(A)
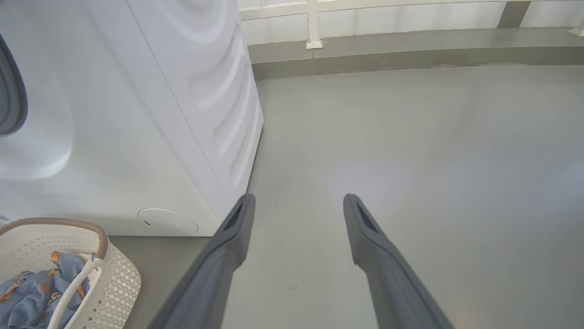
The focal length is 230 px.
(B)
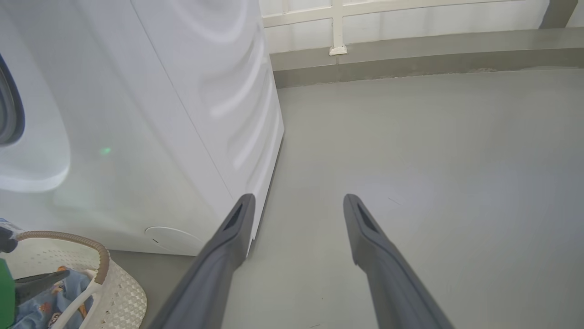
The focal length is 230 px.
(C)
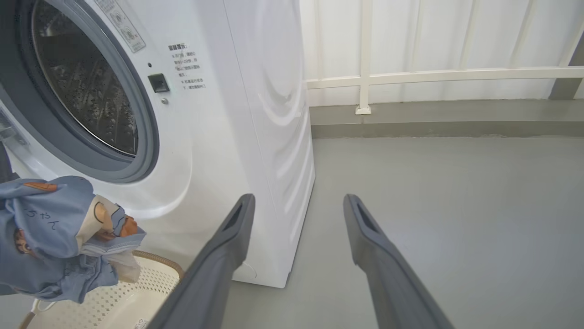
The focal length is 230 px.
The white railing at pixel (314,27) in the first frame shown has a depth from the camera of 869 millimeters.
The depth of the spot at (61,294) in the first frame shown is 364 millimeters.
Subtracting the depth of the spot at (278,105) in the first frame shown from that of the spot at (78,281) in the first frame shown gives -509 millimeters.
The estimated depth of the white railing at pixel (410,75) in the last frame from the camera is 908 millimeters.
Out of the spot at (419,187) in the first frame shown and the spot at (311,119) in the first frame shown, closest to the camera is the spot at (419,187) in the first frame shown.
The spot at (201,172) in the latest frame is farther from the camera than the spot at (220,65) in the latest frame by 84 millimeters.
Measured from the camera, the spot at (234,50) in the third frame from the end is 465 millimeters away.
